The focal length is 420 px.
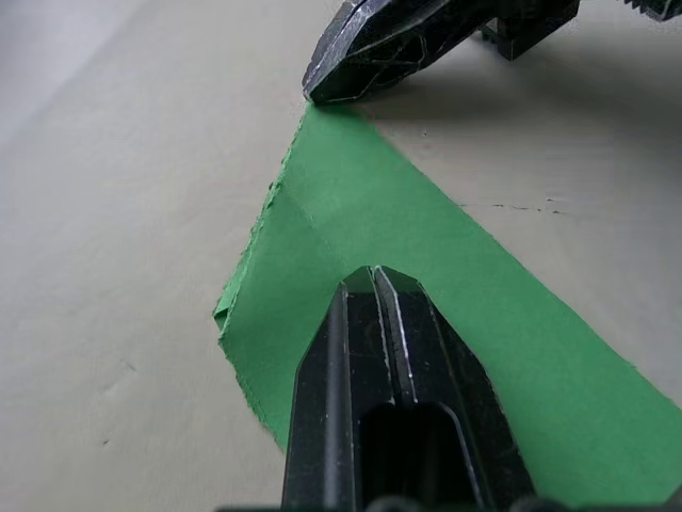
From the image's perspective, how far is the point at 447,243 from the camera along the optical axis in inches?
4.40

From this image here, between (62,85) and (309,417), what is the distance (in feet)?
0.57

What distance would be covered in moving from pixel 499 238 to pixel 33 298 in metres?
0.13

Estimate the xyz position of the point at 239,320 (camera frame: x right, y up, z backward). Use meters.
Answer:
(-0.024, -0.015, -0.097)

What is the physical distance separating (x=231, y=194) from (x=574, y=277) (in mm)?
98

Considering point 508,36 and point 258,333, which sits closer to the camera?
point 258,333

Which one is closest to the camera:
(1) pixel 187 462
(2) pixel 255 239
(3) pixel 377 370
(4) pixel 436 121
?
(3) pixel 377 370

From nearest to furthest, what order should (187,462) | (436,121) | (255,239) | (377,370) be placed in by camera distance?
(377,370) → (187,462) → (255,239) → (436,121)

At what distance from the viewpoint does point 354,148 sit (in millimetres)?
128

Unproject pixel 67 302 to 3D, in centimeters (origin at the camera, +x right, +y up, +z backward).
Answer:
(-7.1, -1.2, -10.8)

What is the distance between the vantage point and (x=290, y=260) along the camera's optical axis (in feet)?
0.34

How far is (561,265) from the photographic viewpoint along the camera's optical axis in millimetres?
111

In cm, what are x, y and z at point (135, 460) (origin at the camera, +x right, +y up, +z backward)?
(-4.3, -4.3, -8.7)

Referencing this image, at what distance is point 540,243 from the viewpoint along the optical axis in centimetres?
11.5

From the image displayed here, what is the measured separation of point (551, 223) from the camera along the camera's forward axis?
0.12 m

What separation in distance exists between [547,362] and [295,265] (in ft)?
0.21

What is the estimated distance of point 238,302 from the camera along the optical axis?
0.10m

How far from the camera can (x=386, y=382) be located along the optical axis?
0.06 m

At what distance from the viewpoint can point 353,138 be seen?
131 millimetres

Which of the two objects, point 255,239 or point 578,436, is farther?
point 255,239

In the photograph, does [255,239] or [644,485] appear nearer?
[644,485]

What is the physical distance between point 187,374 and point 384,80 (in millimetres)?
103

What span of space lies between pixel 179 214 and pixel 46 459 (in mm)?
67
